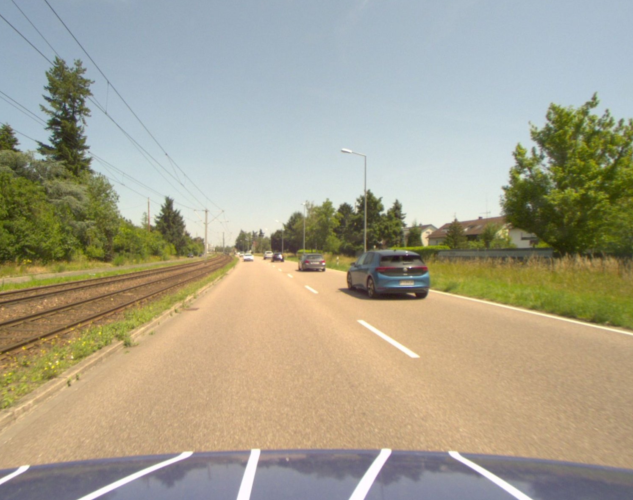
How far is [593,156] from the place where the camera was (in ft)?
84.4

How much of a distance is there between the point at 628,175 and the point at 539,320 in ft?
70.9

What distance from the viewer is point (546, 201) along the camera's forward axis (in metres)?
26.5

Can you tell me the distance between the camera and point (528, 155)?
27800 mm

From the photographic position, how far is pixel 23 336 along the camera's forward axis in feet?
23.1

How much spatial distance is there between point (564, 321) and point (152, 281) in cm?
1858

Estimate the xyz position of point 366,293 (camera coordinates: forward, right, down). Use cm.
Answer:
(1300, 146, 145)

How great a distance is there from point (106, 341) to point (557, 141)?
27.9 metres

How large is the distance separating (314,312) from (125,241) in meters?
46.5

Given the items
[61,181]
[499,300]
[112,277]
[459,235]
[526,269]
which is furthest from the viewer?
[459,235]

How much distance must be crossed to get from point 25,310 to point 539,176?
30.6 m

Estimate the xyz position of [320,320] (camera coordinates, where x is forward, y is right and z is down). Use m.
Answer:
(9.27, 0.00, 1.70)

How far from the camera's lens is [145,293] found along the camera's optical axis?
603 inches

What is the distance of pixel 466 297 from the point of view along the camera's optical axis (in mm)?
13486

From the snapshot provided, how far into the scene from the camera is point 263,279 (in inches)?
923

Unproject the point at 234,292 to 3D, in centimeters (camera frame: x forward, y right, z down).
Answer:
(1589, -362, 181)

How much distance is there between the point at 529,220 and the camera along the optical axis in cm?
2737

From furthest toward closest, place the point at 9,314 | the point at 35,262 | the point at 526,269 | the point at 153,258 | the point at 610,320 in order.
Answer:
the point at 153,258, the point at 35,262, the point at 526,269, the point at 9,314, the point at 610,320

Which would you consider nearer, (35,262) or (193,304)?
(193,304)

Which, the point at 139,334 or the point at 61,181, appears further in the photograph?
the point at 61,181

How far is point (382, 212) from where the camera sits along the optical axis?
181ft

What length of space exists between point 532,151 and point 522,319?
21.4 m

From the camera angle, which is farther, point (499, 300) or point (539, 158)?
point (539, 158)
